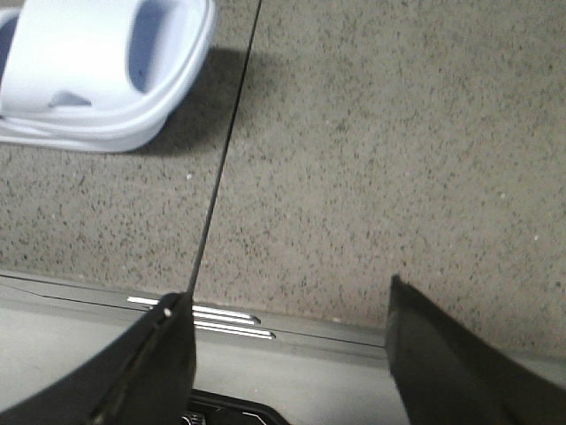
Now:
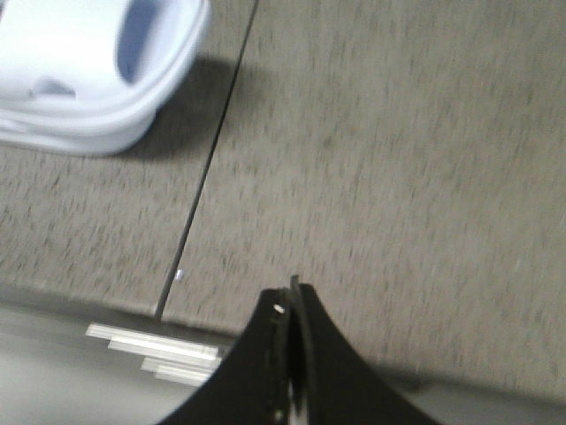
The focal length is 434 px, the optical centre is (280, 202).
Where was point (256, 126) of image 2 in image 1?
[270, 114]
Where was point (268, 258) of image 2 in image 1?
[287, 243]
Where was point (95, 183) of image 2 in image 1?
[120, 180]
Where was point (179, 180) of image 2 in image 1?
[197, 172]
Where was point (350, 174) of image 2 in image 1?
[365, 157]
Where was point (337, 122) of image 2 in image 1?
[350, 105]
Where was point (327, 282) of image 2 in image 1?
[346, 263]
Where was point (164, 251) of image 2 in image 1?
[189, 241]
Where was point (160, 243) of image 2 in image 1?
[184, 233]
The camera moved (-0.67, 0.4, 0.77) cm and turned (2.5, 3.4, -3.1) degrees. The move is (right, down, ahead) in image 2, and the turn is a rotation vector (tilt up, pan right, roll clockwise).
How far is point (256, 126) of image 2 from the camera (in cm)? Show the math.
In image 1: (270, 114)
Lens distortion: small
With the camera's turn undone = (270, 114) rotated by (-2.5, -3.4, 3.1) degrees = (249, 132)
Shift in x = 249 - 256 = -7 px, too small to triangulate
Estimated depth ≈ 33.8 cm
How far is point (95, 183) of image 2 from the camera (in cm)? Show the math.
In image 1: (120, 180)
Lens distortion: small
With the camera's turn undone = (120, 180) rotated by (-2.5, -3.4, 3.1) degrees = (91, 189)
Shift in y = 189 - 183 = 6 px, too small to triangulate
Estimated depth ≈ 31.4 cm
